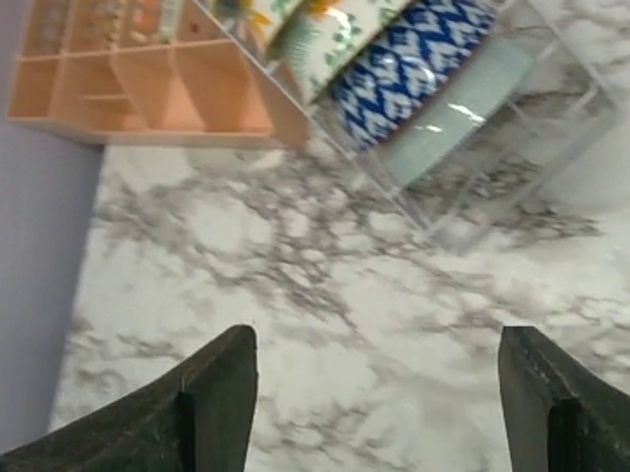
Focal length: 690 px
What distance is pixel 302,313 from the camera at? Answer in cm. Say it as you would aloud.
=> Fifty-seven centimetres
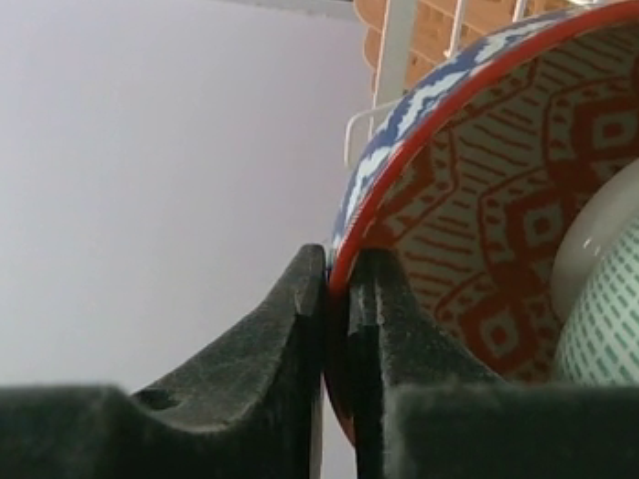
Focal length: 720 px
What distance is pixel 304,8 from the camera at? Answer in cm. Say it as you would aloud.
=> Seventy-two centimetres
